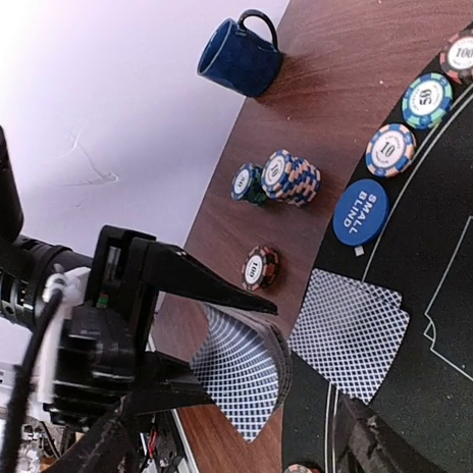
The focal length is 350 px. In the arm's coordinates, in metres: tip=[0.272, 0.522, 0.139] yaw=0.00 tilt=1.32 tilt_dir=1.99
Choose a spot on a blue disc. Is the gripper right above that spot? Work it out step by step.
Blue disc: at (362, 208)
Where the gripper would land: (432, 412)
Gap right in the image ≈ -0.005 m
Gap up in the image ≈ 0.138 m
Image right, in the arm's axes = (cos(yaw), sin(yaw)) = (cos(0.00), sin(0.00)) = (1.000, 0.000)
Image up, in the arm's axes = (-sin(yaw), cos(yaw)) = (0.000, 1.000)
Move = gap right × image right + gap up × image up = -0.005 × (1.000, 0.000) + 0.138 × (0.000, 1.000) = (-0.005, 0.138) m
New position = tip + move = (0.272, 0.522) + (-0.005, 0.138) = (0.267, 0.660) m
Distance to move = √((-0.005)² + 0.138²) = 0.138 m
Lined up (within 0.02 m)? 0.138 ≥ 0.02, so no
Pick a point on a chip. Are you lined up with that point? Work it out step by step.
Chip: at (427, 99)
Where the gripper would land: (432, 412)
Gap right in the image ≈ 0.076 m
Gap up in the image ≈ 0.172 m
Image right, in the arm's axes = (cos(yaw), sin(yaw)) = (cos(0.00), sin(0.00)) = (1.000, 0.000)
Image up, in the arm's axes = (-sin(yaw), cos(yaw)) = (0.000, 1.000)
Move = gap right × image right + gap up × image up = 0.076 × (1.000, 0.000) + 0.172 × (0.000, 1.000) = (0.076, 0.172) m
New position = tip + move = (0.272, 0.522) + (0.076, 0.172) = (0.348, 0.694) m
Distance to move = √(0.076² + 0.172²) = 0.188 m
Lined up (within 0.02 m)? 0.188 ≥ 0.02, so no
